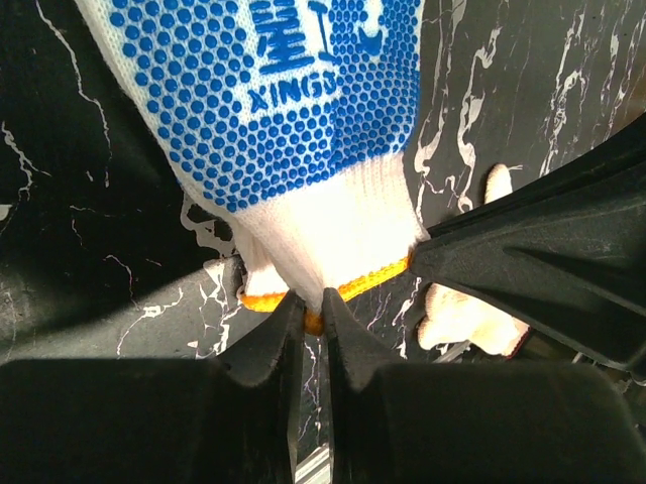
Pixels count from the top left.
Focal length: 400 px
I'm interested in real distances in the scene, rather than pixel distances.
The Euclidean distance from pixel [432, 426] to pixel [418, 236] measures 13 centimeters.
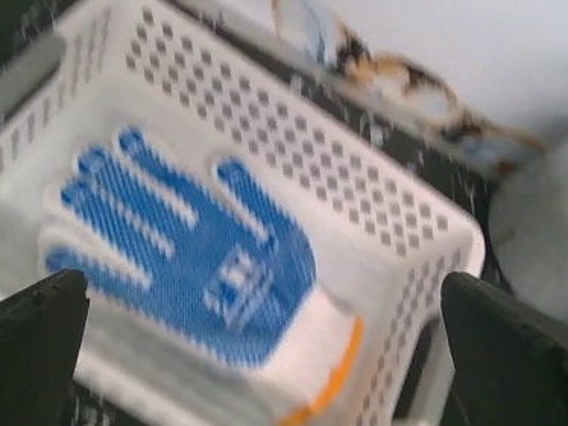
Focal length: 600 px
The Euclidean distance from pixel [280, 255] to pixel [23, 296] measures 29 centimeters.
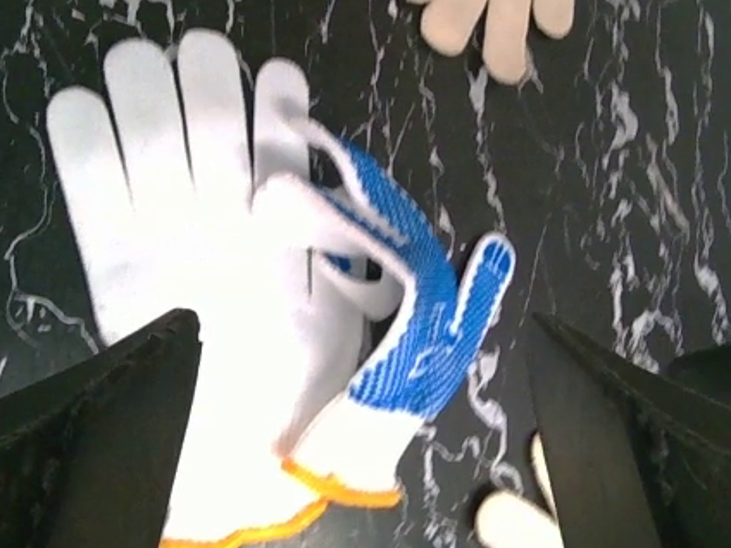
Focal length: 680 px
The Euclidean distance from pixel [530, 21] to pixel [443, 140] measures 11 centimeters.
